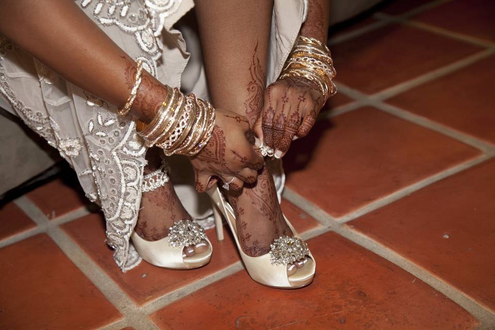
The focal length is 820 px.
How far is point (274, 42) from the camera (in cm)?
125.9
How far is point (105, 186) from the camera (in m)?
1.208
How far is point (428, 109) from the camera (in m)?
1.628
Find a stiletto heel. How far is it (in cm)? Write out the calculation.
Position in the image: (277, 254)
Edge pixels: (208, 193), (308, 284)
Span in pixels = sqrt((308 - 208)^2 + (284 - 193)^2) = 135 px
Real span ≈ 20.0 cm
Depth = focal length * real span / span in pixels = 820 * 20.0 / 135 = 121.5 cm
